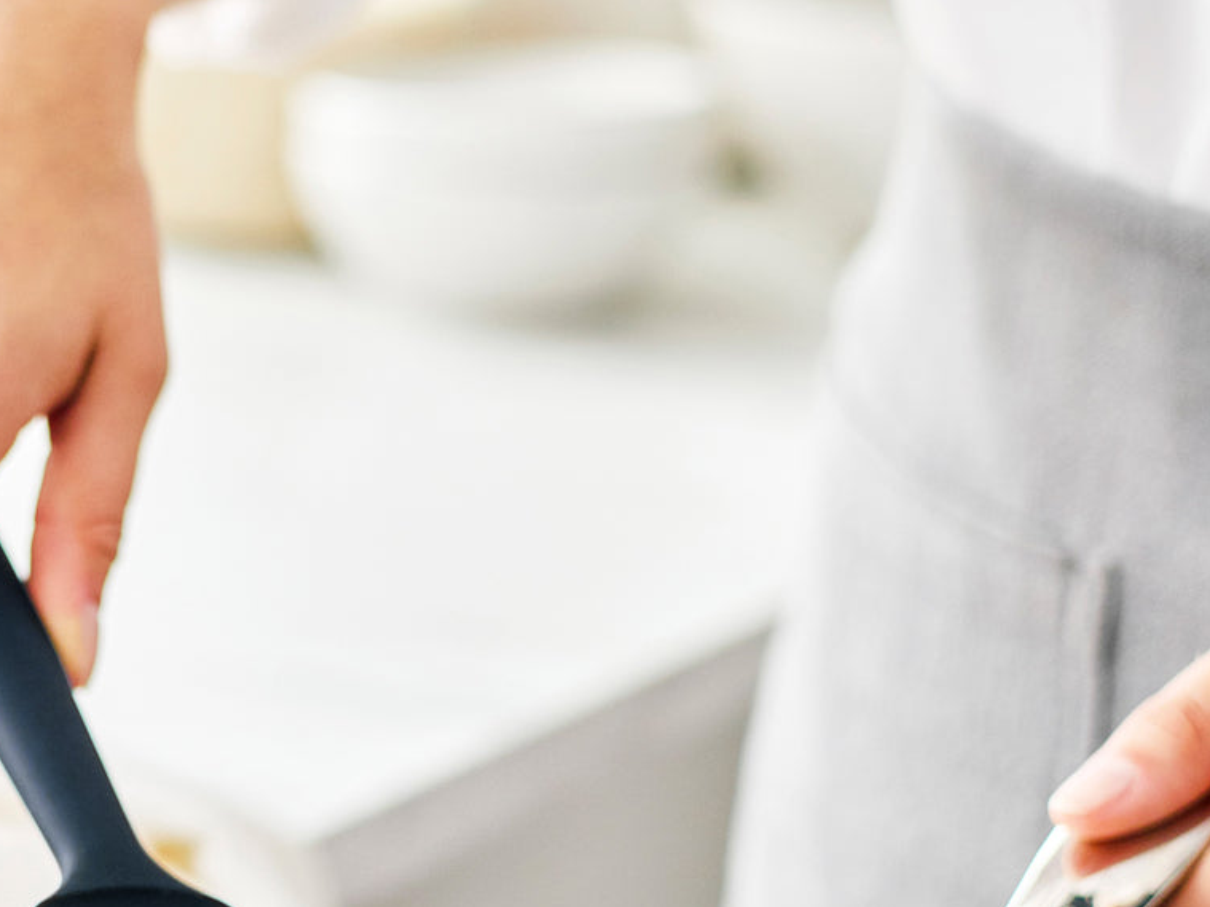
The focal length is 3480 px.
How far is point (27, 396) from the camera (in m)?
0.729
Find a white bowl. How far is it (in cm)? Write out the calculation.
Pixel: (501, 171)
Edge pixels: (295, 190), (705, 152)
Size in pixels = √((705 - 295)² + (190 - 152)²) = 412 px
Physical size ≈ 16.2 cm
Depth = focal length × physical size / size in pixels = 3480 × 16.2 / 412 = 136.8 cm
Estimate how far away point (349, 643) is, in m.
1.128
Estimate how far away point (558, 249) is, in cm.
138.2
